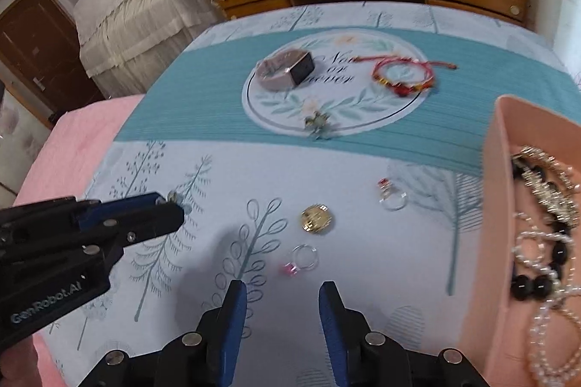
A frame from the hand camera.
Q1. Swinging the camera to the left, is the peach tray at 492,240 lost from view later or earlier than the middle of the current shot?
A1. Earlier

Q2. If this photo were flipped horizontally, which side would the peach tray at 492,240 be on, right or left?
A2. Left

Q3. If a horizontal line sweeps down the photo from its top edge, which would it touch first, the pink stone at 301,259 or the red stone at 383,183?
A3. The red stone

